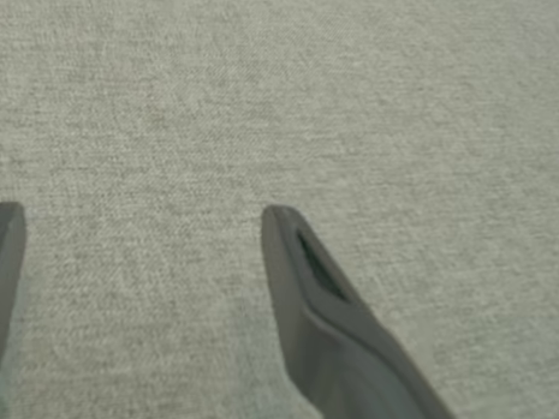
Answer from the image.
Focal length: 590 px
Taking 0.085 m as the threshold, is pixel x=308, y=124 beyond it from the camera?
Yes.
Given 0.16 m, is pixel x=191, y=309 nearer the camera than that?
Yes.
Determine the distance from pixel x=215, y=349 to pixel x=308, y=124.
0.076 m.
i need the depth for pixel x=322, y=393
0.081 m.
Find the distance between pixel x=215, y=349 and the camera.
0.114 m.
